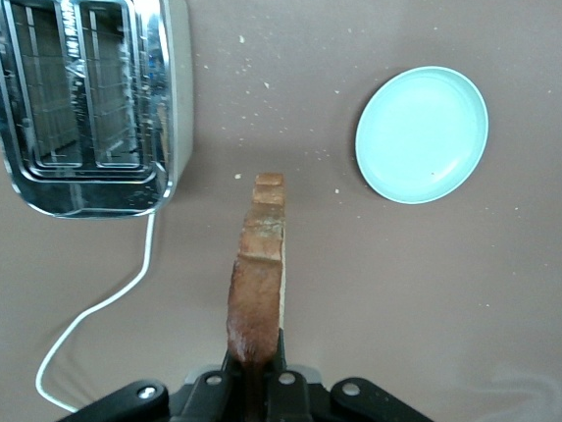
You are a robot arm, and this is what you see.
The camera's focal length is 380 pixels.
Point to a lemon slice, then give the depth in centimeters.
no lemon slice in this image
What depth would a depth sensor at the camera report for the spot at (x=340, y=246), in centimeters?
roughly 62.0 cm
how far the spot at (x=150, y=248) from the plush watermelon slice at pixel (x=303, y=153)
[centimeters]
not found
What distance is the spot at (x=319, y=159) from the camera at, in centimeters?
roughly 56.0 cm
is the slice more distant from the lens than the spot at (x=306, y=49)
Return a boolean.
false
